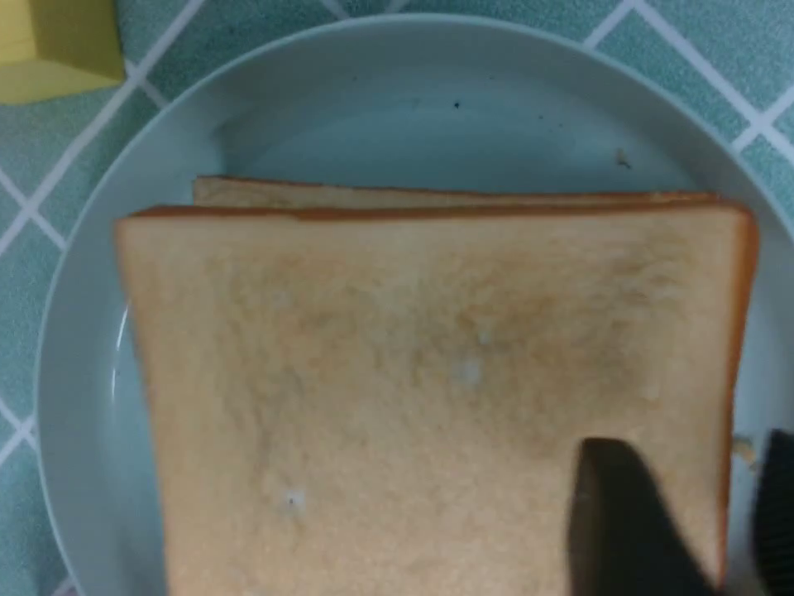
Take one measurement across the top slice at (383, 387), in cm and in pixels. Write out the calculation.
Actual span ≈ 11.2 cm
Edges: (146, 387), (733, 387)
Span in the image = 733 − 146 = 587 px
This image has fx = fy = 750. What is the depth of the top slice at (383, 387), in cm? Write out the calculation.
Depth = focal length × actual span / span in the image = 750 × 11.2 / 587 = 14.3 cm
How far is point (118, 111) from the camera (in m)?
0.20
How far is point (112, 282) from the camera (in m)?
0.20
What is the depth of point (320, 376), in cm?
14.3
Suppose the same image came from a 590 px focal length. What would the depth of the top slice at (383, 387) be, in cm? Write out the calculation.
Depth = focal length × actual span / span in the image = 590 × 11.2 / 587 = 11.3 cm
